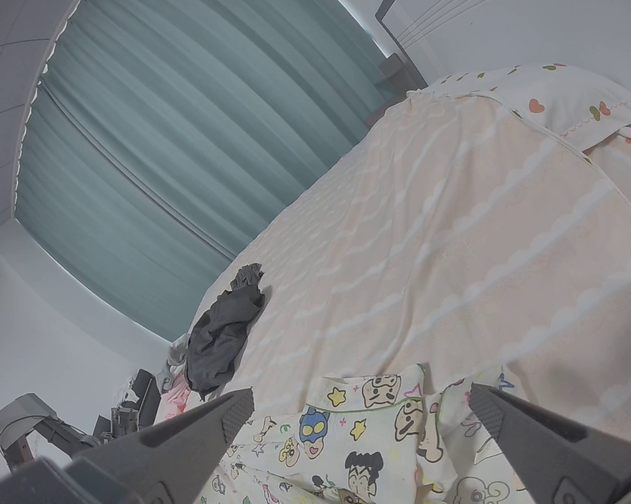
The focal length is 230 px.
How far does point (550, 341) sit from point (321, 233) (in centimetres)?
58.4

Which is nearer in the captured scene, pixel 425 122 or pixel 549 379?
pixel 549 379

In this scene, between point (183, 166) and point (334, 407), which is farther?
point (183, 166)

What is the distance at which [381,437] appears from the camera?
15.7 centimetres

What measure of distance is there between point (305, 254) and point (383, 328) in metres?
0.400

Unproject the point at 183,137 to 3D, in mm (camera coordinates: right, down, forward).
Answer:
(-889, -760, 1387)

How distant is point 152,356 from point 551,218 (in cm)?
313.5

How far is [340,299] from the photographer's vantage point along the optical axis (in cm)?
38.0

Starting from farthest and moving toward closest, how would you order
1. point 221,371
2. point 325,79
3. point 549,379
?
point 325,79
point 221,371
point 549,379

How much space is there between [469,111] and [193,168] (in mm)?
1672

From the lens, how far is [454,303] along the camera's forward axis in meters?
0.212

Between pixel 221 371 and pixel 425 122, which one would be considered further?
pixel 221 371

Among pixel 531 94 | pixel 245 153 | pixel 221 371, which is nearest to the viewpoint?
pixel 531 94

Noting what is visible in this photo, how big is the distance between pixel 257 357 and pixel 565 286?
1.774ft

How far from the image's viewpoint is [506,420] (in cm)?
4.7

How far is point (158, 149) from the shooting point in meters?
1.412

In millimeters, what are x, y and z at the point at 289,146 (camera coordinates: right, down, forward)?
(-176, -671, 1440)

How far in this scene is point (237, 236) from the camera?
1798 millimetres

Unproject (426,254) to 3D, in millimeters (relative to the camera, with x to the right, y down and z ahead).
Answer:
(132, 1, 256)

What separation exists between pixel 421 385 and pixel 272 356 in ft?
1.096

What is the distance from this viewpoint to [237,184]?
157.7cm

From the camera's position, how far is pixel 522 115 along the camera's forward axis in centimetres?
18.6

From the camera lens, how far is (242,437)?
1.018ft
